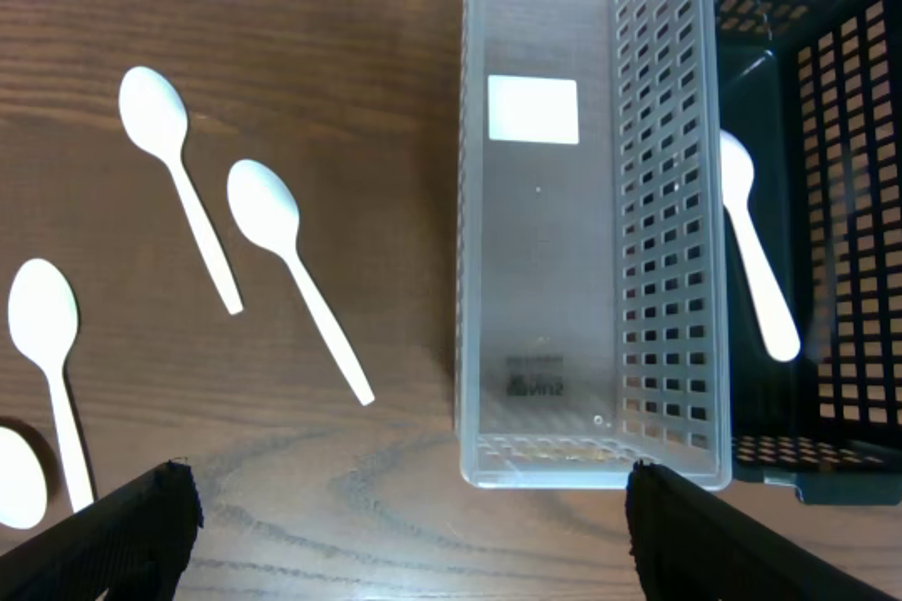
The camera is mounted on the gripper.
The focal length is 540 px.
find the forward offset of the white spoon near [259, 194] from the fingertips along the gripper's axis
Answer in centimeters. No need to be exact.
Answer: Around 26 cm.
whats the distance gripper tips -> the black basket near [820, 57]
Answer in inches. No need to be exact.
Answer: Around 16 in.
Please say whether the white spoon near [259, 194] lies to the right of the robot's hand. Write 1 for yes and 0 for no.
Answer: 0
